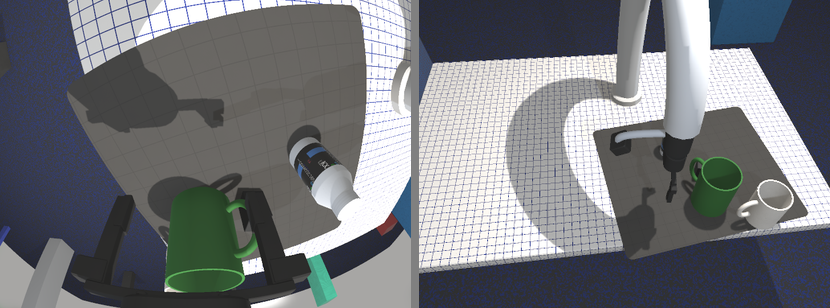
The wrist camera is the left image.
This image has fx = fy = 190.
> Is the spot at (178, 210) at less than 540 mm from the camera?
Yes.
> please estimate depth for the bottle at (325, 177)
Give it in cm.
16
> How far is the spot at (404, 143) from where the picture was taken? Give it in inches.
9
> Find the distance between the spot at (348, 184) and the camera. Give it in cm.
14
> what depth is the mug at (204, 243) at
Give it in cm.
17
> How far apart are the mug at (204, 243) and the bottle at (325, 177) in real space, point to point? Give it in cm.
13
